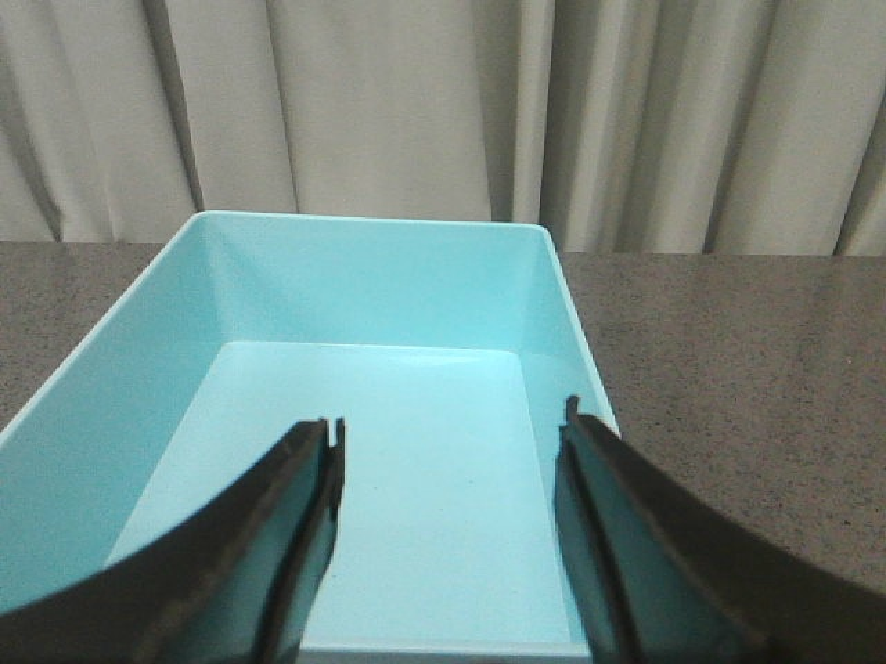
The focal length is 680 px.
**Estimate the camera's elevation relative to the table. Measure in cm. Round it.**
It's 28 cm up.

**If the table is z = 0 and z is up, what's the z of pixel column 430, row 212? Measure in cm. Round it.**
It's 4 cm up.

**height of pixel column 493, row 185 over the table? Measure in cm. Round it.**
Its height is 6 cm.

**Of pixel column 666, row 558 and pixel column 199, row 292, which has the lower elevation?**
Pixel column 199, row 292 is lower.

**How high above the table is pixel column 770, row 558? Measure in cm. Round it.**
Its height is 22 cm.

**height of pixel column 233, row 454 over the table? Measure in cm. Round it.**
It's 0 cm up.

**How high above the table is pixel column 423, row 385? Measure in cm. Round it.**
It's 0 cm up.

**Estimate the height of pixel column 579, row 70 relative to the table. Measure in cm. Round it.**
Its height is 17 cm.

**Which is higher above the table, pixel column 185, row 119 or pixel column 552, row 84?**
It's pixel column 552, row 84.

